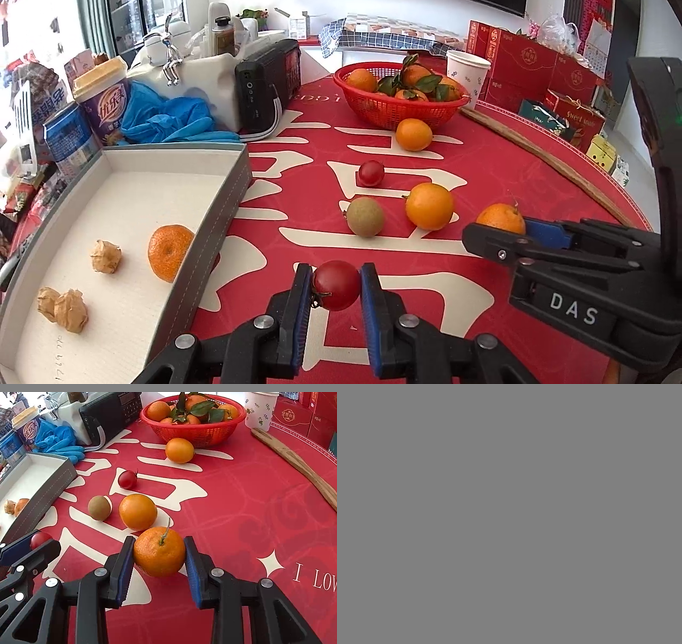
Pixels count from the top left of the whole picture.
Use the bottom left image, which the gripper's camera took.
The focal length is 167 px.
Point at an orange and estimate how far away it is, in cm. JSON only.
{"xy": [138, 512], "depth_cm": 14.0}
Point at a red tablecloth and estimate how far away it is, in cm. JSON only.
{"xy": [252, 503], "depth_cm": 15.7}
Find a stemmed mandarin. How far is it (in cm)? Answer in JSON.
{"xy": [159, 551], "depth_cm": 9.5}
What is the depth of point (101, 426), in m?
0.263
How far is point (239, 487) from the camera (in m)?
0.173
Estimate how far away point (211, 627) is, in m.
0.091
